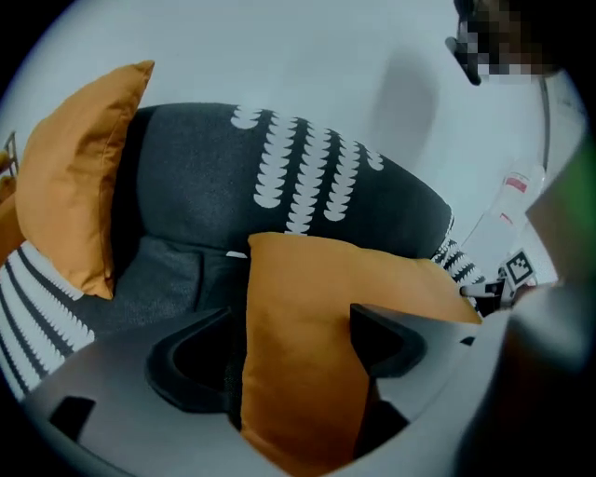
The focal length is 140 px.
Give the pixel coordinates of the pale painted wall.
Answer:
[307,66]

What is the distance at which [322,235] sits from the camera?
0.276 m

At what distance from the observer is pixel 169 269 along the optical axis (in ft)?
0.649

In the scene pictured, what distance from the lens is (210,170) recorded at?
8.04 inches

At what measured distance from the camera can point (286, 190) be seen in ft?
0.781

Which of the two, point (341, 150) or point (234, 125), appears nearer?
point (234, 125)

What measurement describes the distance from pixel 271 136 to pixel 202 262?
0.860 feet

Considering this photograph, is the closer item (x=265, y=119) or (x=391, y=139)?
(x=265, y=119)

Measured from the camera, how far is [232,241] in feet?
0.831

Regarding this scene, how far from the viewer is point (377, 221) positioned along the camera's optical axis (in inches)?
11.42

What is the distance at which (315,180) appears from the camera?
0.793ft

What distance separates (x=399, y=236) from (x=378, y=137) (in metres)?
0.251

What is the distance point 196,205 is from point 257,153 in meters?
0.141

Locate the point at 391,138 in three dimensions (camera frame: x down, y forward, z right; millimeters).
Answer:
(-239, 250, 233)

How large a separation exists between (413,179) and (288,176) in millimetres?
331

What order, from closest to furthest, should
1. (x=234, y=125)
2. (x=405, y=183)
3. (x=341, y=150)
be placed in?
(x=234, y=125)
(x=341, y=150)
(x=405, y=183)

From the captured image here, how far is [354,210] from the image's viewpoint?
0.272m

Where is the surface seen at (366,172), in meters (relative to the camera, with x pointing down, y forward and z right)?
(-0.135, 0.252, 0.149)
